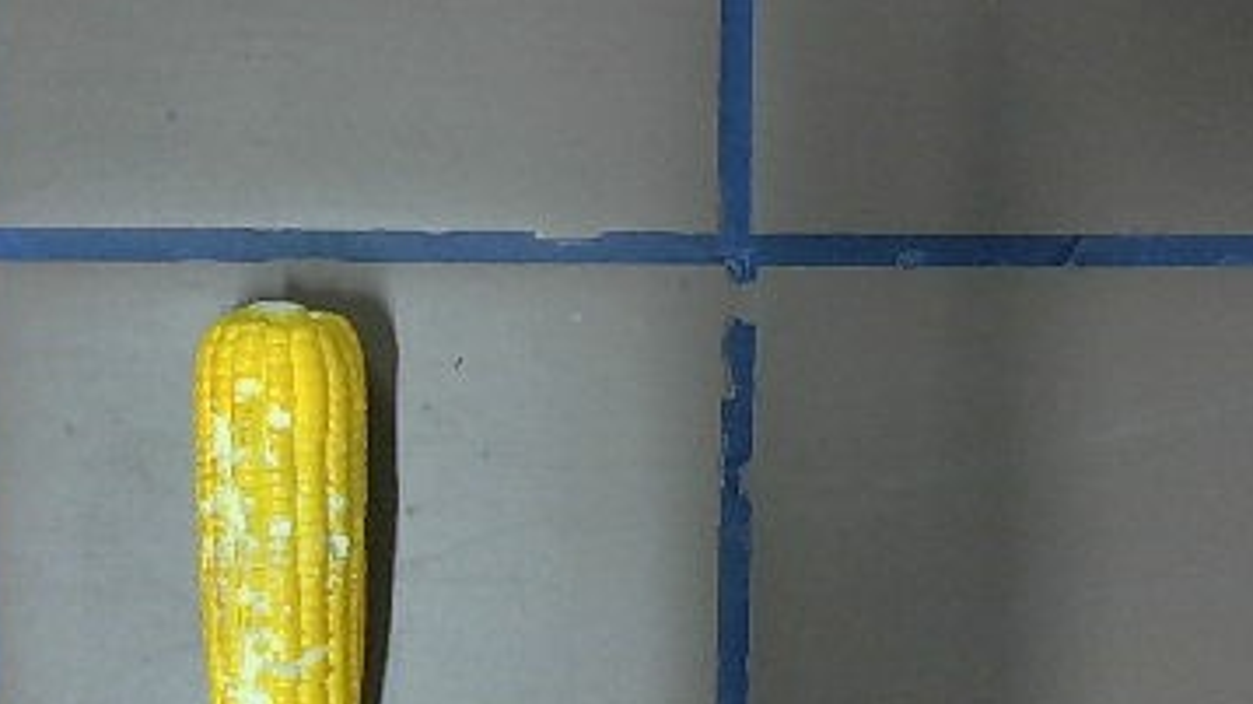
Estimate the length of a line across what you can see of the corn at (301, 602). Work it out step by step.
True size ≈ 4.7 cm
Opposite edges: (201, 602), (362, 602)
Apparent size = 362 - 201 = 161 px
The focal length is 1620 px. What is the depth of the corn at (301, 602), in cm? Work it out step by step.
Depth = focal length · true size / apparent size = 1620 · 4.7 / 161 = 47.3 cm
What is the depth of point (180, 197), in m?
0.49
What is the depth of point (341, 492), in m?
0.47
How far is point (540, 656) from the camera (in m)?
0.51
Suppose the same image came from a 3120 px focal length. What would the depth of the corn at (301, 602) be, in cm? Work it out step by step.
Depth = focal length · true size / apparent size = 3120 · 4.7 / 161 = 91.1 cm
